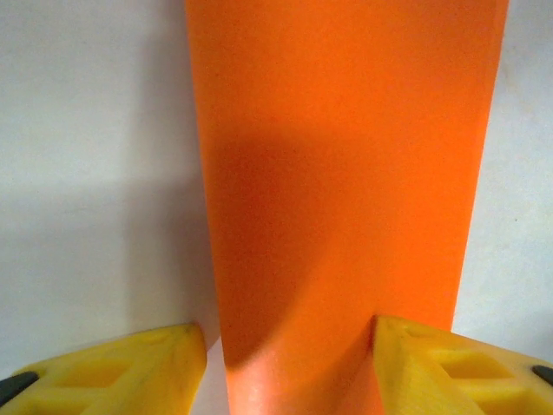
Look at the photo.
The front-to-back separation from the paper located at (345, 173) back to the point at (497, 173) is 3.5 cm.
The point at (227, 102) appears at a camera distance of 6.3 cm.
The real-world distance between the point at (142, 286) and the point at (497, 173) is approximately 11.3 cm.
